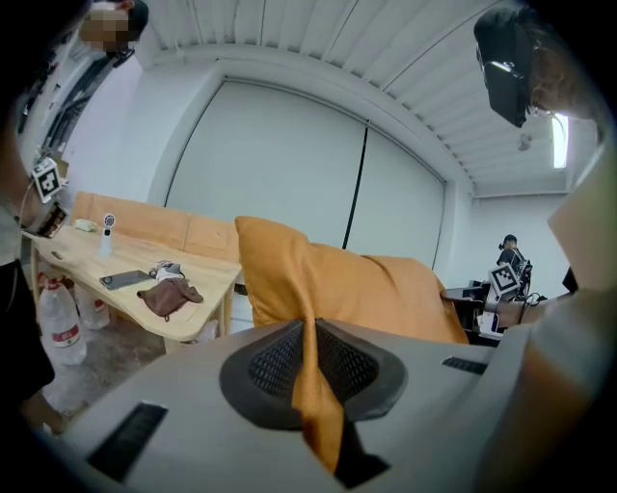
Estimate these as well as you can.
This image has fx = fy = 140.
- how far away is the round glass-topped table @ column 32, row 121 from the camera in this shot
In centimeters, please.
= no round glass-topped table visible
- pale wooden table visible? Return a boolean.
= true
